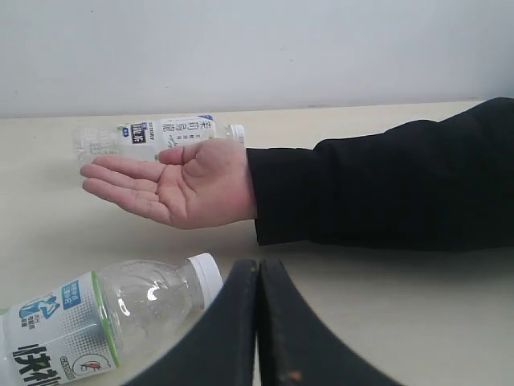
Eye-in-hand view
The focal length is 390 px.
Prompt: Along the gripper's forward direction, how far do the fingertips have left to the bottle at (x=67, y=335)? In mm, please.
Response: 99 millimeters

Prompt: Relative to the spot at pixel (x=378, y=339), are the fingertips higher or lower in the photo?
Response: higher

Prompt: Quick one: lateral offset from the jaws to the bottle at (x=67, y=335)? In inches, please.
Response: left by 4.6 inches

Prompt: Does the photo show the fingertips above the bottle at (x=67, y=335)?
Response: yes

